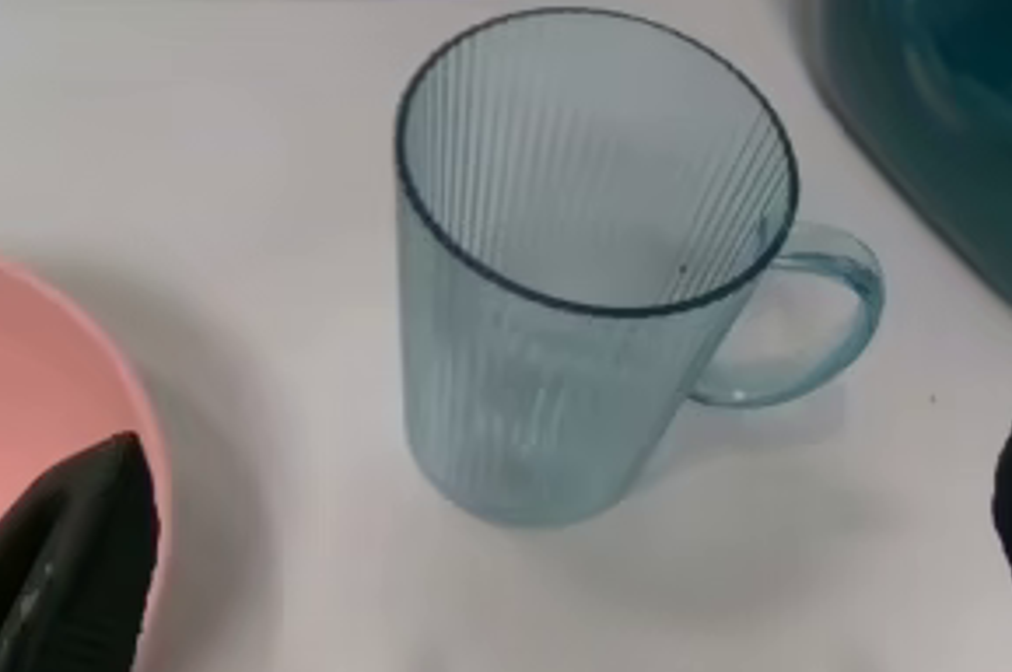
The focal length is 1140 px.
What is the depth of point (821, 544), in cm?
32.3
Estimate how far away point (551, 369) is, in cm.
24.0
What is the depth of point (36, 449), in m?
0.274
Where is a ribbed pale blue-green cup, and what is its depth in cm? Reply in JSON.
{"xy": [597, 162], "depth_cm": 27.3}
